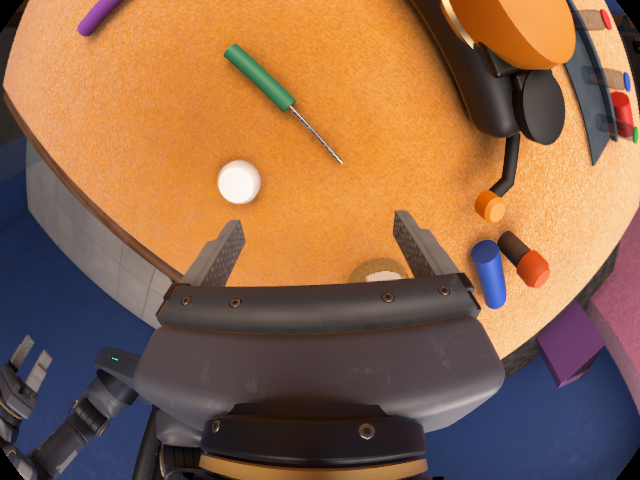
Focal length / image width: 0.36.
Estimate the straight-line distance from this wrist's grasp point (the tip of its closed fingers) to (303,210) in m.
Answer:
0.076

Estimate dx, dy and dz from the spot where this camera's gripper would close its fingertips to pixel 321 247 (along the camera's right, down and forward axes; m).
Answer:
(0.004, 0.018, 0.095)

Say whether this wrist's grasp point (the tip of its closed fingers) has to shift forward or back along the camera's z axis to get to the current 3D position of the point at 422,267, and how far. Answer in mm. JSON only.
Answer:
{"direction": "back", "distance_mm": 52}

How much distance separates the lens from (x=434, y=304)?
6.5 centimetres

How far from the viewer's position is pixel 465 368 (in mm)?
44

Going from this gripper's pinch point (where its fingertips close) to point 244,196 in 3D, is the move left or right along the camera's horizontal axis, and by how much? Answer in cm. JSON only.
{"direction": "left", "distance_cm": 7.1}

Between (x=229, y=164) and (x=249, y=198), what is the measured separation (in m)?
0.039

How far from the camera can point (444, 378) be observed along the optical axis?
0.043 m

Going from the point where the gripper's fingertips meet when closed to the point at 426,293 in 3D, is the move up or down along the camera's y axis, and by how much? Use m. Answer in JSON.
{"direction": "down", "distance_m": 0.028}

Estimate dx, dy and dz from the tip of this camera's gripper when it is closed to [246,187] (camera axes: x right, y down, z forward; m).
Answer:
(-0.068, -0.040, 0.042)

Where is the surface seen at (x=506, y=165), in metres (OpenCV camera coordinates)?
(0.183, -0.073, 0.165)

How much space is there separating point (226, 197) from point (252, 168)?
0.039m

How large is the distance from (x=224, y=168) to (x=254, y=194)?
3.9cm

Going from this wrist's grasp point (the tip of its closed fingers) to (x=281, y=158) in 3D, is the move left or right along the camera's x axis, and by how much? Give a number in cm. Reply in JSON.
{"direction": "left", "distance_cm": 3.5}

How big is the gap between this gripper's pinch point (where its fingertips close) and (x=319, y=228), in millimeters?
82

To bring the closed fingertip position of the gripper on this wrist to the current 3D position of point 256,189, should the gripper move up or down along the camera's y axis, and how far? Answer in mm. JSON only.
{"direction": "up", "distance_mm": 39}

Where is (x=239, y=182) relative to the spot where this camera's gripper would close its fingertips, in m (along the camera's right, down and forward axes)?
(-0.074, -0.044, 0.038)

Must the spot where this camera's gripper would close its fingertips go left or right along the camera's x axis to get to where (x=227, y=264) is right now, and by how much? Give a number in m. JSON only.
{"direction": "left", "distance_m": 0.055}

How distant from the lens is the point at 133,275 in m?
1.299

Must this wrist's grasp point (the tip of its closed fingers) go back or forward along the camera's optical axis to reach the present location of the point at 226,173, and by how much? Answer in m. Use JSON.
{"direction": "forward", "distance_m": 0.034}
